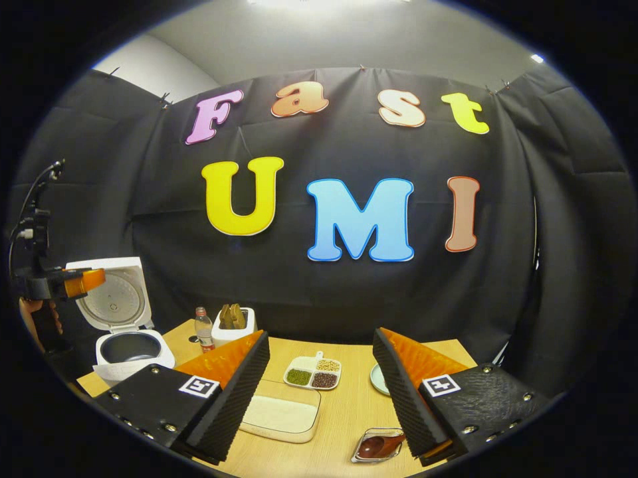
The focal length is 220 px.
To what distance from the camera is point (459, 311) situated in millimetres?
661

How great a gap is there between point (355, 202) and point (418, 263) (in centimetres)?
32.4

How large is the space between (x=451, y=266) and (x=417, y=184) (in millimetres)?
359

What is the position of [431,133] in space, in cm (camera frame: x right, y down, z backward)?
(43.0, -46.6, -63.9)

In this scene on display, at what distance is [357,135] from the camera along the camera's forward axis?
2.228 ft

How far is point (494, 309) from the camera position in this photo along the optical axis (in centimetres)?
57.6

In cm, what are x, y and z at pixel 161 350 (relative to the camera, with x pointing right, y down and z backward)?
(-36.9, 29.1, -32.2)

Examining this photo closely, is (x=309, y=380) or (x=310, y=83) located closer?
(x=309, y=380)

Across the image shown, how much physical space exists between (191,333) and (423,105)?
141.7cm

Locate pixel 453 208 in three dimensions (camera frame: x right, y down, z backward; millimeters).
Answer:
(482, -128, -647)

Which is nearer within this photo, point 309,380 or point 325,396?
point 325,396

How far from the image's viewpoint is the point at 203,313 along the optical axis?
51.7 centimetres

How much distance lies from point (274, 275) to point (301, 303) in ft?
0.491

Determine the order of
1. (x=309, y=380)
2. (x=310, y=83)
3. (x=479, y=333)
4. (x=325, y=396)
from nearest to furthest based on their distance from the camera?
(x=325, y=396) < (x=309, y=380) < (x=479, y=333) < (x=310, y=83)

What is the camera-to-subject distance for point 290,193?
28.07 inches

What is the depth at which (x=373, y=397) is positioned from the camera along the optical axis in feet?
1.293

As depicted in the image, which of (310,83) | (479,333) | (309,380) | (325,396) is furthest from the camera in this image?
(310,83)

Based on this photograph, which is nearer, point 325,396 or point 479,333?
point 325,396

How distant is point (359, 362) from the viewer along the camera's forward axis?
0.563 metres

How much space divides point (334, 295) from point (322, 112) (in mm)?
780

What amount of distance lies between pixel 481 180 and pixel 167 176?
1263 millimetres

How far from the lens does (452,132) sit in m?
0.622

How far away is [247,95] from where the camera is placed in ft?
2.344
